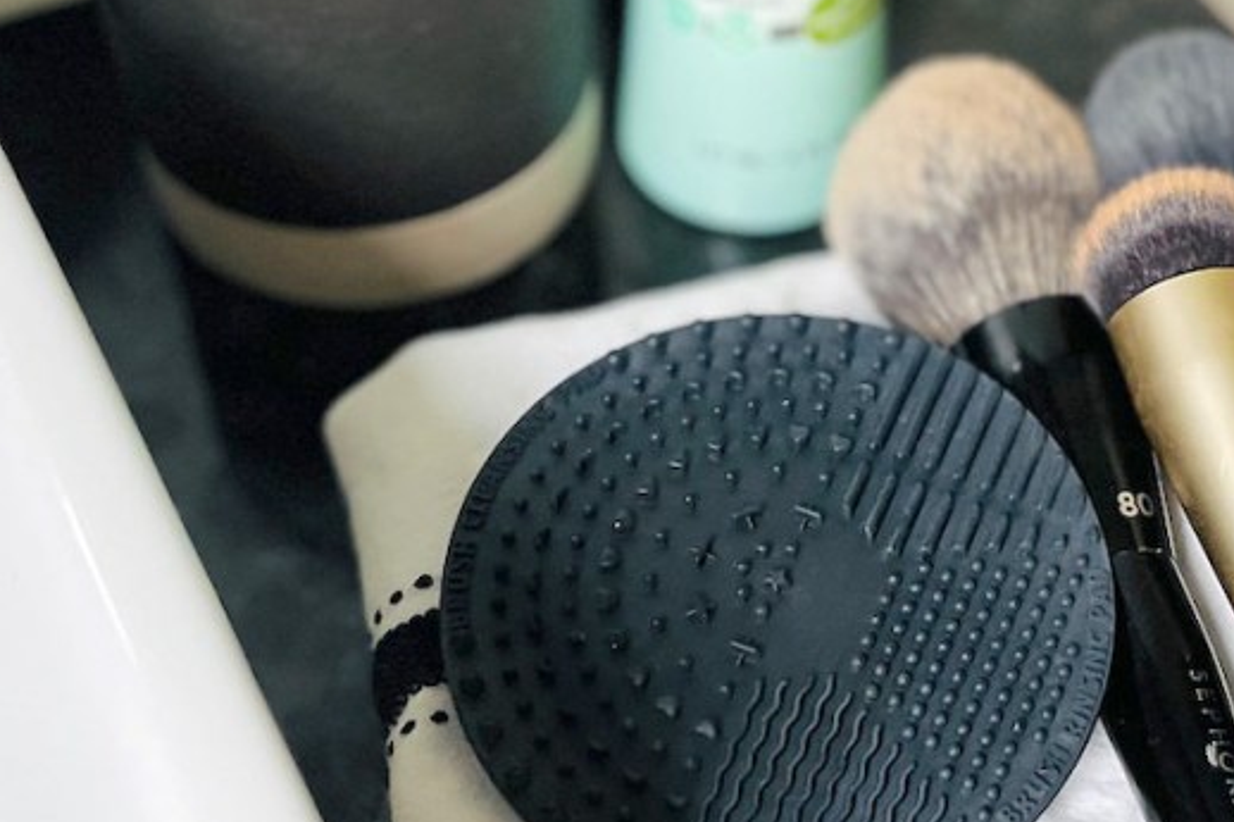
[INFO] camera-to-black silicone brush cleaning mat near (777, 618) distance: 38.7 cm
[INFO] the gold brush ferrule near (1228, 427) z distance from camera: 40.2 cm
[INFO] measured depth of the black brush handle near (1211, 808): 38.2 cm
